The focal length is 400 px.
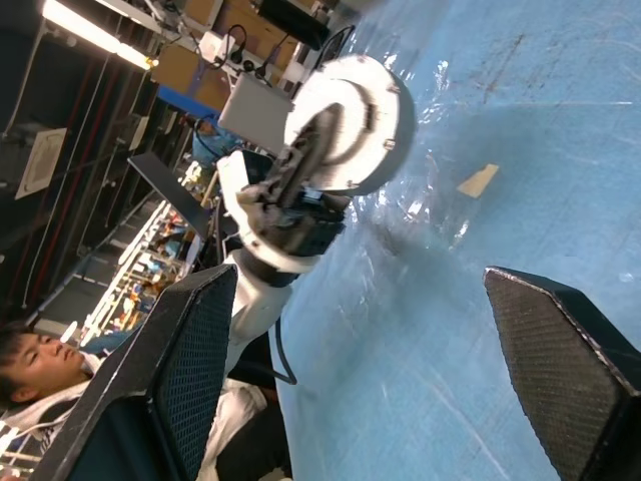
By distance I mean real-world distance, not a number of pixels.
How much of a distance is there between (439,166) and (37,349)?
3.646ft

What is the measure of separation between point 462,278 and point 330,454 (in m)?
0.156

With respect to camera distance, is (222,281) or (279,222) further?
(279,222)

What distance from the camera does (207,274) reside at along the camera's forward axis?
0.310 feet

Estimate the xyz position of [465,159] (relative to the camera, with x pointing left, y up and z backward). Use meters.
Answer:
(-0.106, 0.058, -0.278)

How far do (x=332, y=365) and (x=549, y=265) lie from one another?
19.2 centimetres

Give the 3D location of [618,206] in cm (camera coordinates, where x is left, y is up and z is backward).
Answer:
(-13.0, 1.5, -16.8)

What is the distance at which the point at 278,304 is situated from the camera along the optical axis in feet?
0.995

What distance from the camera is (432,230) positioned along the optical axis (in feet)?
0.912

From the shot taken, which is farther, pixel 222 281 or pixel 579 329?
pixel 222 281

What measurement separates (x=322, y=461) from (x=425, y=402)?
0.359 feet

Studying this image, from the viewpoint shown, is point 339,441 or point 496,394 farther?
point 339,441

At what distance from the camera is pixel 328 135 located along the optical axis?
221 millimetres

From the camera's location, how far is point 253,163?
0.943 feet

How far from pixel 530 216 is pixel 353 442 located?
0.586ft

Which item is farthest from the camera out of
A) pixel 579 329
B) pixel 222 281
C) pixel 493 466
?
pixel 493 466

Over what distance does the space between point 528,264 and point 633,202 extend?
51 millimetres

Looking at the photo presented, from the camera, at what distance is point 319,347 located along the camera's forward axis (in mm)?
357

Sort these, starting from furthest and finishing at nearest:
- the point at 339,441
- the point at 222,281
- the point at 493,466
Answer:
the point at 339,441, the point at 493,466, the point at 222,281

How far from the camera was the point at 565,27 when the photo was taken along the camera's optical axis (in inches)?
9.55

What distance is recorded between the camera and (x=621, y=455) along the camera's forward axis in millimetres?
60

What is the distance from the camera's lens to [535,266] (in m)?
0.192

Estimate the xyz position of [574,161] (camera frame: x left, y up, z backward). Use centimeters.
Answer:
(-13.1, 4.0, -19.7)
